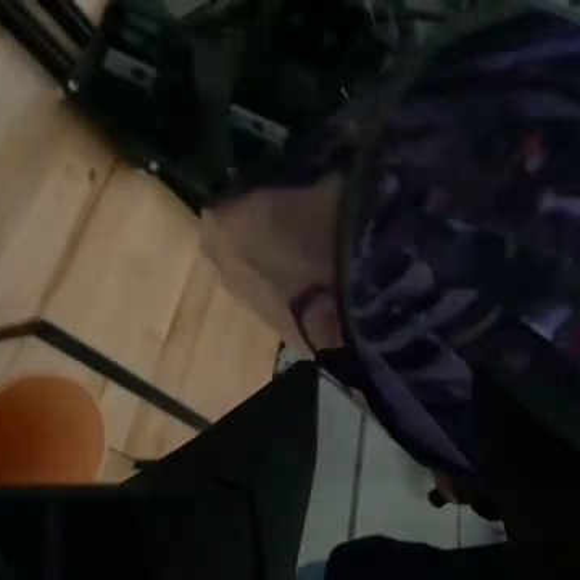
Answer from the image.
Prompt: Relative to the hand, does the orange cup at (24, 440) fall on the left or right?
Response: Left.

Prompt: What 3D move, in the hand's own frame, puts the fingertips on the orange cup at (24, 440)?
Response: Left: 201 millimeters, then down: 126 millimeters, then forward: 155 millimeters.

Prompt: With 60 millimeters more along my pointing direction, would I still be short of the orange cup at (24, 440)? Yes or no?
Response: Yes.

